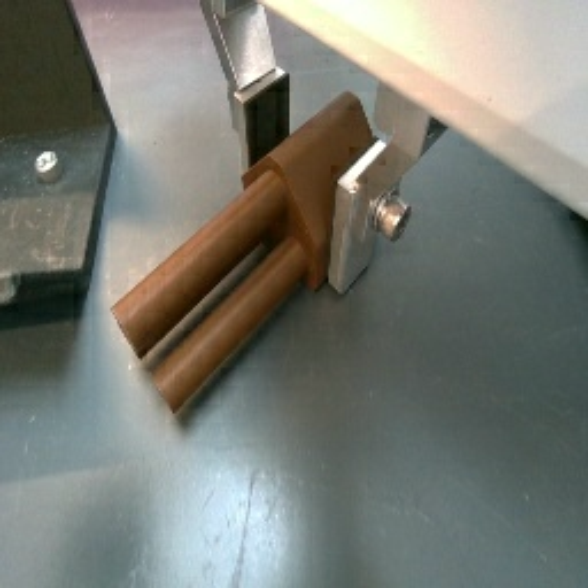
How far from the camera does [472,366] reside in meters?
0.125

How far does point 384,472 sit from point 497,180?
0.387 feet

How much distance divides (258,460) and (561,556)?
0.288 feet

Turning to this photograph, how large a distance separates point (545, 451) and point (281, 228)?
0.337ft

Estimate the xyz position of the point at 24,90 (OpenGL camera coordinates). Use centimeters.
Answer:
(-12.0, 6.9, -16.2)

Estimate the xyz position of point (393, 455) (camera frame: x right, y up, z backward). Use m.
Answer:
(0.033, -0.038, -0.112)

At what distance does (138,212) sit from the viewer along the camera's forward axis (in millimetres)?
160

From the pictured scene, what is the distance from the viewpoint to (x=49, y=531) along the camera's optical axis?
10.5cm

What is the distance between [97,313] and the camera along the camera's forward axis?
0.138 m

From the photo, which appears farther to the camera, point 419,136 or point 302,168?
point 302,168

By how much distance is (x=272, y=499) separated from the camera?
108 millimetres

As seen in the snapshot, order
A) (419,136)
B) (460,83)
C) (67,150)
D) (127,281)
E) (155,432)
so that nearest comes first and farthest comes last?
(460,83) < (419,136) < (155,432) < (127,281) < (67,150)

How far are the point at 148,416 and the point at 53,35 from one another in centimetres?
12.8

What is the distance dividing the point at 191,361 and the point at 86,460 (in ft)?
0.137

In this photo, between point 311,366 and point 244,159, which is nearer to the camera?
point 311,366

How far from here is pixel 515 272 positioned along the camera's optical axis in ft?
0.464

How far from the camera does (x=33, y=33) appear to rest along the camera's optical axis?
0.487ft

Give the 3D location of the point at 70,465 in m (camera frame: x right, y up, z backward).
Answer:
(-0.069, -0.041, -0.113)

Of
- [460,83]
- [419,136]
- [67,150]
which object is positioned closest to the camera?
[460,83]

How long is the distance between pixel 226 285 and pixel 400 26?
0.305 ft

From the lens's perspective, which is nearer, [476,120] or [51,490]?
[476,120]

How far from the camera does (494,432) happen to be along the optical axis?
114 millimetres

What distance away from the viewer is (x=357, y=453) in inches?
4.44
